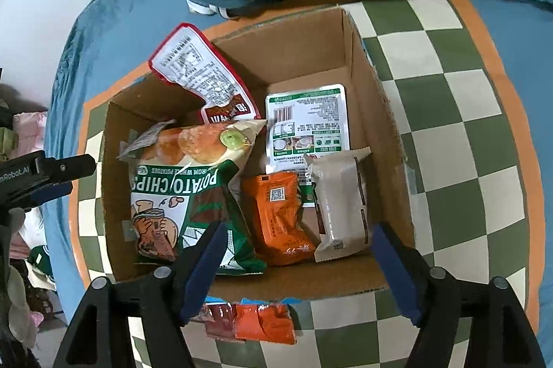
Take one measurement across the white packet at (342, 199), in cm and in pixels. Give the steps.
Real span: about 11.4 cm
Edges: (337, 152), (348, 255)
Span in the image = sqrt((348 - 337)^2 + (255 - 152)^2) = 104 px
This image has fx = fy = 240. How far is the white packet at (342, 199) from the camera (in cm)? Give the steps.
Depth = focal length * real span / span in the image = 240 * 11.4 / 104 = 26.3 cm
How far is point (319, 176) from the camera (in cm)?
24.5
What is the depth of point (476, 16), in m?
0.26
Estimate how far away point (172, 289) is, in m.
0.07
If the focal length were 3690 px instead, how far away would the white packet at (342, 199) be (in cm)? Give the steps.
Depth = focal length * real span / span in the image = 3690 * 11.4 / 104 = 404.5 cm
